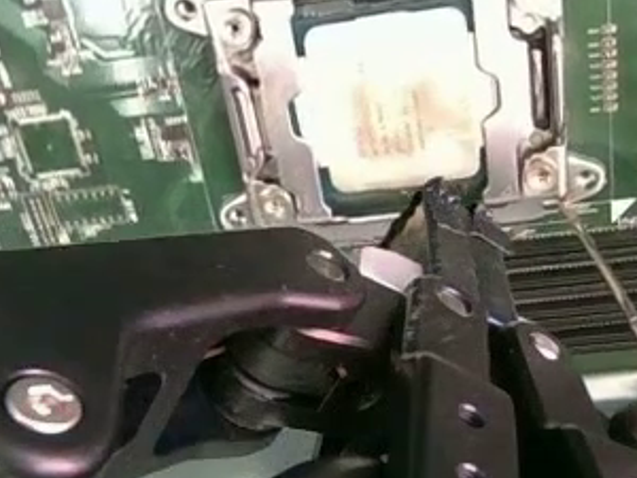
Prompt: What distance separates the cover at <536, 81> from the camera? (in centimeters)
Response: Looks like 20.2 centimeters.

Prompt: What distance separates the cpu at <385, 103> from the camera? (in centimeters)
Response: Looks like 20.6 centimeters.

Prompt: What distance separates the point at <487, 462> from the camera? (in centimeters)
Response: Looks like 8.4 centimeters.

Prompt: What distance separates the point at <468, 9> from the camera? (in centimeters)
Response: Looks like 19.7 centimeters.

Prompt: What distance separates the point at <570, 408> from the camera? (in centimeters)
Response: Looks like 10.8 centimeters.

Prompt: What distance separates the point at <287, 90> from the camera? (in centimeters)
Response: Looks like 20.9 centimeters.

